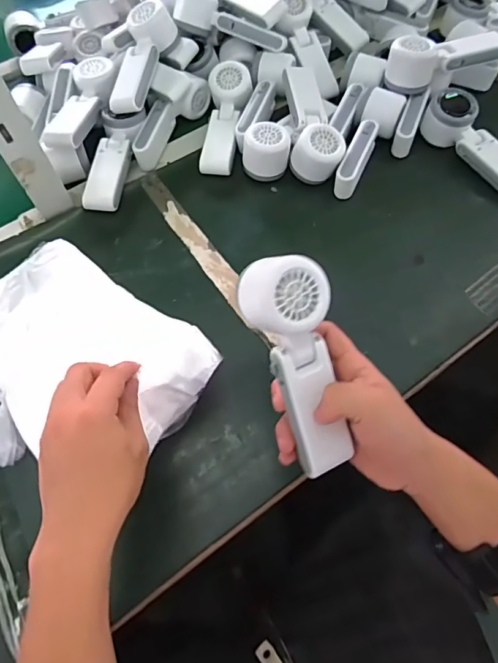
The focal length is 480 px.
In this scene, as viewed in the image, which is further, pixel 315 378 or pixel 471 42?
pixel 471 42

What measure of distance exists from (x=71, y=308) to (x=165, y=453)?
0.553ft

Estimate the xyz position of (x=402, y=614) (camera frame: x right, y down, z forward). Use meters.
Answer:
(0.154, 0.277, 0.531)

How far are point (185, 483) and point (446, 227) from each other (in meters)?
0.404

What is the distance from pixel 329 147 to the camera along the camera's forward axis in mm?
548

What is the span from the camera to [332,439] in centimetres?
37.6

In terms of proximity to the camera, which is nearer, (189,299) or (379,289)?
(189,299)

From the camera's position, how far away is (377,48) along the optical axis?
64.7 cm

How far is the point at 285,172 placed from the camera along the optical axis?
23.42 inches

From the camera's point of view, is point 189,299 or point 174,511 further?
point 189,299

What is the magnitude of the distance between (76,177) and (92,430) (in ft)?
1.251

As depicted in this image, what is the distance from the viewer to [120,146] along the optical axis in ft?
1.903

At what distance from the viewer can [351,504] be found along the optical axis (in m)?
0.593

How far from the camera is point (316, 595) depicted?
568 mm

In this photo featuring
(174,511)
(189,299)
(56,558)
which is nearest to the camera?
(56,558)

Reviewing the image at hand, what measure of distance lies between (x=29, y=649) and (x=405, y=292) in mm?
496

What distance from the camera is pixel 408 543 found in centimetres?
55.6

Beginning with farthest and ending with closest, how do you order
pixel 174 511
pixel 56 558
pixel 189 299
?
pixel 189 299
pixel 174 511
pixel 56 558

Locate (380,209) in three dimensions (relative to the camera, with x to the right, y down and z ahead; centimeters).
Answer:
(16.2, -15.4, 57.2)

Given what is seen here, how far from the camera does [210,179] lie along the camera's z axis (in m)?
0.592

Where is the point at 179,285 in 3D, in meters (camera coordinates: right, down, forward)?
(-0.078, -0.056, 0.537)

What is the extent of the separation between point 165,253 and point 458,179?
15.02 inches

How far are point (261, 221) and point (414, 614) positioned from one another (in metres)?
0.438
